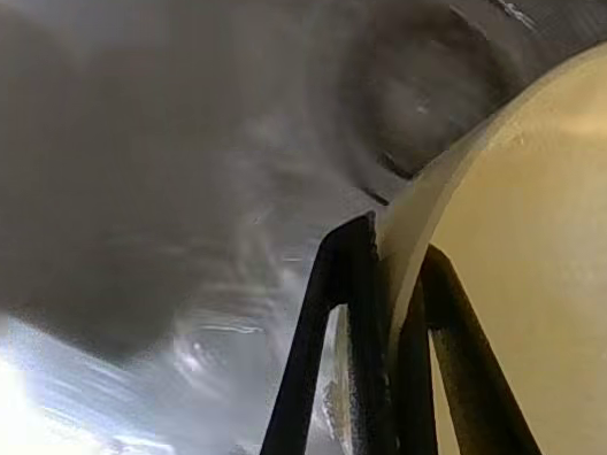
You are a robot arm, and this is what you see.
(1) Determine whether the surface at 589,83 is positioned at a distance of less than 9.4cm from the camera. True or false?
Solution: False.
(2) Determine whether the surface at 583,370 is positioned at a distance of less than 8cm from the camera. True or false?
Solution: False.
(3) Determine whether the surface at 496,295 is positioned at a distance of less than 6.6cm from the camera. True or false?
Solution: False.
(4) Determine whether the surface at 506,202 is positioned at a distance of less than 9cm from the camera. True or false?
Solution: False.
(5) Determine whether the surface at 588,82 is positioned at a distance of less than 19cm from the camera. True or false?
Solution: True.
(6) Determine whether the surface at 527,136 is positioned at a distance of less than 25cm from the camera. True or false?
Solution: True.
